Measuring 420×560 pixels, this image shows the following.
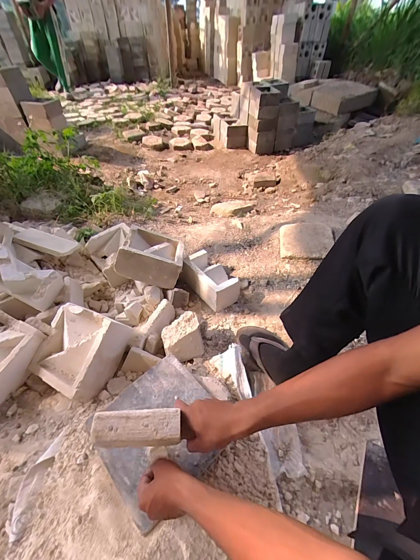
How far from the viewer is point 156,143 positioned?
8.164 ft

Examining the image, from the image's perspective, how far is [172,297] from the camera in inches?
34.25

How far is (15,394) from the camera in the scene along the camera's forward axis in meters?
0.698

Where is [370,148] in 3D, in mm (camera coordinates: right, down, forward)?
(1074, -880, 1775)

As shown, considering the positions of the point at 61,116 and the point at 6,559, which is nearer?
the point at 6,559

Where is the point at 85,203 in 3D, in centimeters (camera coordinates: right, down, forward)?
(-62.1, -38.0, 132.7)

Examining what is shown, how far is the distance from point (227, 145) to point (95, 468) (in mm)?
2662

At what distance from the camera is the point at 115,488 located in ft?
1.637

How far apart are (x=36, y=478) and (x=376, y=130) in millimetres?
2728

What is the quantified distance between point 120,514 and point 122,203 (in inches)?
47.24

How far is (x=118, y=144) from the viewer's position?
2.410 m

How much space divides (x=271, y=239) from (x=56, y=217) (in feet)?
3.289

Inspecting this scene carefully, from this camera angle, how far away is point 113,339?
2.232ft

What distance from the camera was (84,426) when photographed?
590 millimetres

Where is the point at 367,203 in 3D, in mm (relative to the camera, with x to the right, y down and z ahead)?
(827, -400, 1391)

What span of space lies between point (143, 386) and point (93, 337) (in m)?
0.177

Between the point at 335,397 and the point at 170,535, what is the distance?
1.229 feet

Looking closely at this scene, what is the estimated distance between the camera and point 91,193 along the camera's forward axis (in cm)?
137.8

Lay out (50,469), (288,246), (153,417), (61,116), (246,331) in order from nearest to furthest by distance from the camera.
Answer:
(153,417) → (50,469) → (246,331) → (288,246) → (61,116)

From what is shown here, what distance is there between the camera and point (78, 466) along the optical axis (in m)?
0.536

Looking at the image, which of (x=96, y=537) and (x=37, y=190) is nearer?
(x=96, y=537)

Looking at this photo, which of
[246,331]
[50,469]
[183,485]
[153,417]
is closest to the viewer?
[183,485]
